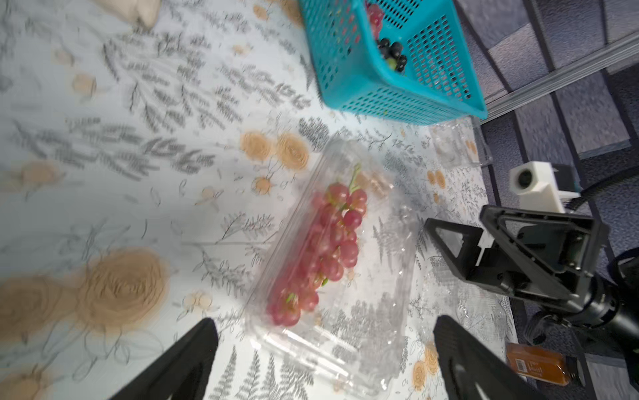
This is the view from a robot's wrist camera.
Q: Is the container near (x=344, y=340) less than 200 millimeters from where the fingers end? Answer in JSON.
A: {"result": true}
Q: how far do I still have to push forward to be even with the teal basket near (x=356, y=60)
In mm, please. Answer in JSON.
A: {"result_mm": 193}
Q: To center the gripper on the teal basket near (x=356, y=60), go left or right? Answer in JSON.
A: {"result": "right"}
